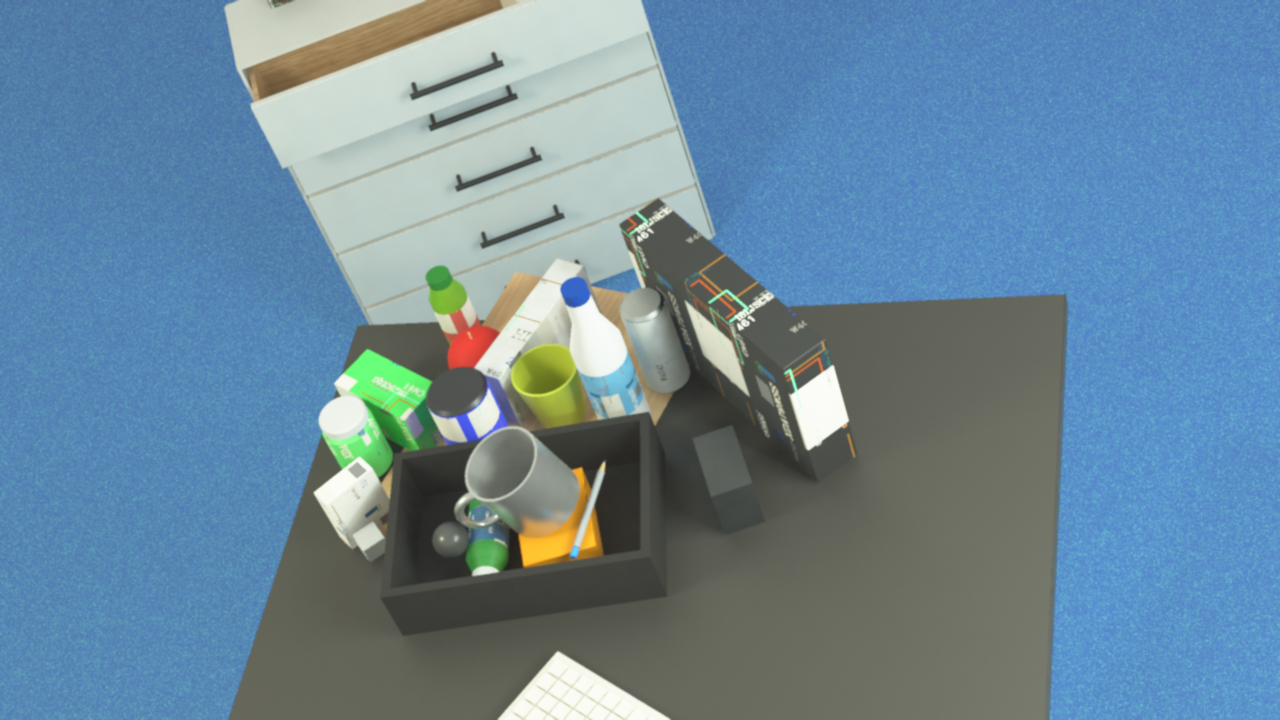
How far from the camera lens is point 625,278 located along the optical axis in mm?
3777

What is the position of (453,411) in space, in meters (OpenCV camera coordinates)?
(-0.210, 0.058, 2.350)

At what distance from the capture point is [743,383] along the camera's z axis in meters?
2.31

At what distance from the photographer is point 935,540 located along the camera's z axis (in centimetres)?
220.6

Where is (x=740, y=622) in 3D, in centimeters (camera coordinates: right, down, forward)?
(10.6, 27.7, 220.0)

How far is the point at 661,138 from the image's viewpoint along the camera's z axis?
11.763 feet

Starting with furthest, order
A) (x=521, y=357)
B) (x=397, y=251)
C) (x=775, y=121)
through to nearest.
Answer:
(x=775, y=121) → (x=397, y=251) → (x=521, y=357)

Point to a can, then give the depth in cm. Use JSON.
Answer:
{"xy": [464, 405], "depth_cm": 235.1}

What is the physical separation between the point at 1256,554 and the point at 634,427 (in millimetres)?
1199

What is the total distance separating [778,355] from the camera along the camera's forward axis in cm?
216.5

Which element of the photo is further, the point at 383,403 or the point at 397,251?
the point at 397,251

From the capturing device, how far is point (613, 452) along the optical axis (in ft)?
7.75

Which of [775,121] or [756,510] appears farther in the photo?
[775,121]

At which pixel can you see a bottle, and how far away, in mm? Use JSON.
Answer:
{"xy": [450, 302], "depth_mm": 2503}

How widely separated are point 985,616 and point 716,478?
0.32m

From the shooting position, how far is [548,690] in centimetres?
218.7

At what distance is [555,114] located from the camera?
3491 mm

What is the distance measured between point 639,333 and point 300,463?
1.47m

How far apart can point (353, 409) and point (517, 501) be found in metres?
0.29
